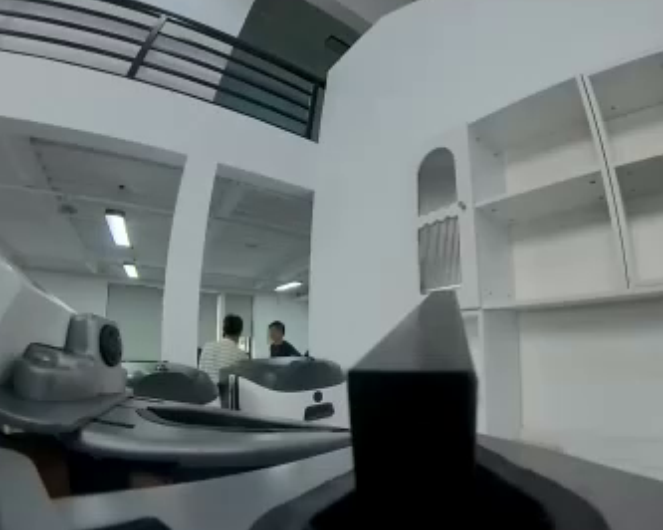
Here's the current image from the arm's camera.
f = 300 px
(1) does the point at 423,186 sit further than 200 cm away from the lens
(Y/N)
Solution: N.
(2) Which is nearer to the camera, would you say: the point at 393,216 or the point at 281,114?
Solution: The point at 393,216.
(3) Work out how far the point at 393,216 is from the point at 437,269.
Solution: 68.7 cm.
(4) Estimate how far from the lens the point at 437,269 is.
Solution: 93.5 cm.
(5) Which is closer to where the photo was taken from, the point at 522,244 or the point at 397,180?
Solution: The point at 522,244.
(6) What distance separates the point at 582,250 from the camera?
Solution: 71.3 cm.
